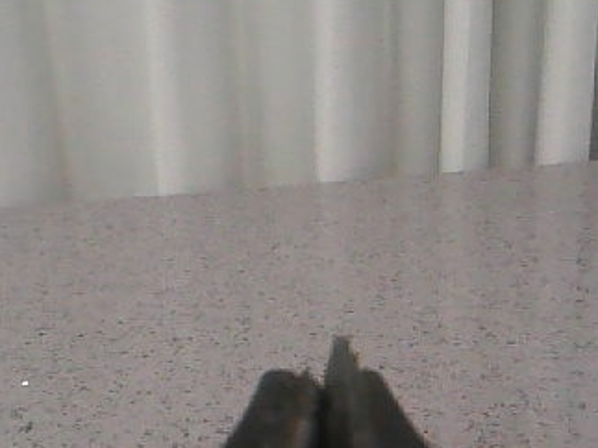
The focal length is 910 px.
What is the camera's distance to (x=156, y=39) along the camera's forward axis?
0.70m

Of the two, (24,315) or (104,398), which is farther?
(24,315)

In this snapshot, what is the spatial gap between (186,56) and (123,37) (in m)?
0.05

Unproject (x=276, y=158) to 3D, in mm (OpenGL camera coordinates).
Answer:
(-19, 55, -766)

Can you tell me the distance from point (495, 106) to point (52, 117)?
14.39 inches

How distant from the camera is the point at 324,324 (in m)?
0.52

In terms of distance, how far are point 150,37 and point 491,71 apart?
0.909 feet

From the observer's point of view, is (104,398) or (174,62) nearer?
(104,398)

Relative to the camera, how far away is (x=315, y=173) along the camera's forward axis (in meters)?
0.76

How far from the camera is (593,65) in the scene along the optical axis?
0.77 metres

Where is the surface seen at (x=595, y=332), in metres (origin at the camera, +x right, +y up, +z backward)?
(0.163, -0.060, -0.496)

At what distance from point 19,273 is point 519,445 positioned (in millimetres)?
356

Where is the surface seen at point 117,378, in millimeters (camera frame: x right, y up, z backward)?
(-94, -80, -475)

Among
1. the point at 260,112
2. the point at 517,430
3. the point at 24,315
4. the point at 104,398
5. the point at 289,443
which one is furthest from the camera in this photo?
the point at 260,112

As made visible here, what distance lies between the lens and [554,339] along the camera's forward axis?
48.9 cm

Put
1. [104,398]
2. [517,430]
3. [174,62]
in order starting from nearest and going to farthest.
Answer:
[517,430] → [104,398] → [174,62]

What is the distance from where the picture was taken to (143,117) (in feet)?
2.38

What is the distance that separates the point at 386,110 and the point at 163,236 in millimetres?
226

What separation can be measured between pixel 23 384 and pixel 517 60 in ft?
1.60

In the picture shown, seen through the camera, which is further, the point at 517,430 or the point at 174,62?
the point at 174,62

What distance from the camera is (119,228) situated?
67.7 cm

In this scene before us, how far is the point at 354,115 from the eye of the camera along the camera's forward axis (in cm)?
74.3

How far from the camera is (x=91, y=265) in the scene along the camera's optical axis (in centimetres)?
61.3
